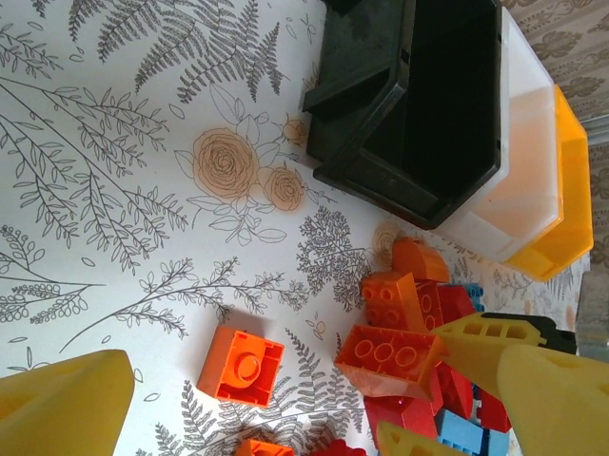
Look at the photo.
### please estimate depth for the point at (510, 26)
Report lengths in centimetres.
around 29.6 cm

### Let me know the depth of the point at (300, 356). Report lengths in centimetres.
around 22.4 cm

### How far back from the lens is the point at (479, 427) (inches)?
around 11.5 in

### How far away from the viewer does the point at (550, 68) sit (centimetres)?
around 63.4 cm

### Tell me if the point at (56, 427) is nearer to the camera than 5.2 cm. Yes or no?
no

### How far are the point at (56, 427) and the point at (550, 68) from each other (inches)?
around 31.4 in

